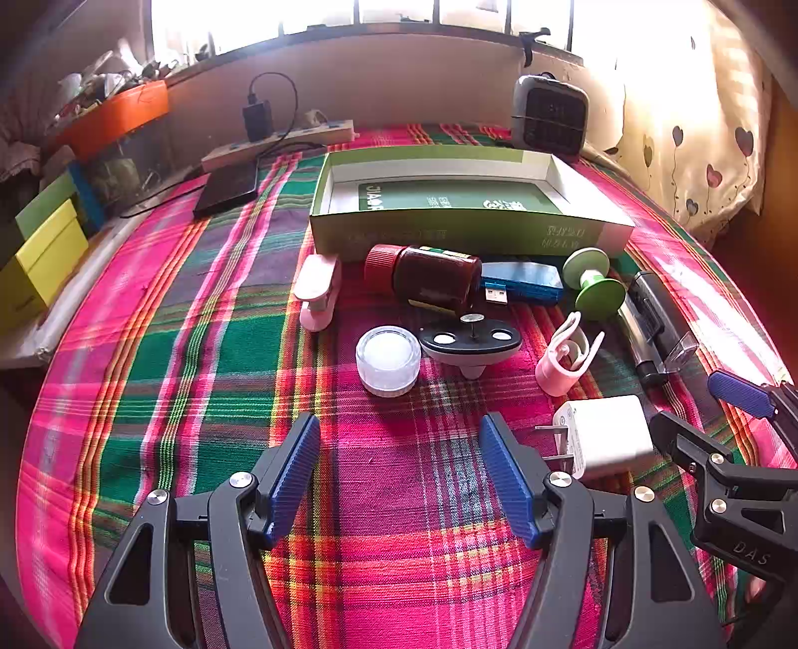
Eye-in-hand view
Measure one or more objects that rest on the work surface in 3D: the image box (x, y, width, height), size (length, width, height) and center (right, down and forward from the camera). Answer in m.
1. black and white fidget spinner: [418, 314, 104, 65]; [0.042, 0.029, 0.022]; [0.031, 0.010, 0.134] m
2. clear round plastic container: [356, 325, 65, 72]; [0.026, 0.026, 0.017]; [-0.004, 0.018, 0.131] m
3. pink plastic holder: [535, 312, 69, 84]; [0.043, 0.022, 0.017]; [0.081, 0.015, 0.132] m
4. pink stapler: [293, 254, 49, 78]; [0.039, 0.020, 0.024]; [-0.042, -0.016, 0.157] m

